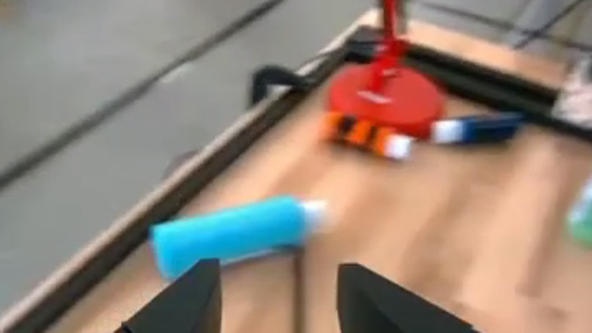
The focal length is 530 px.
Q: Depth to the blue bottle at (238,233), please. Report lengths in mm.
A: Approx. 480 mm.
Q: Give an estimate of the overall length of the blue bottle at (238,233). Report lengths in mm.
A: Approx. 164 mm.
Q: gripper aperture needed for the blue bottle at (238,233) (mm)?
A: Approx. 46 mm.
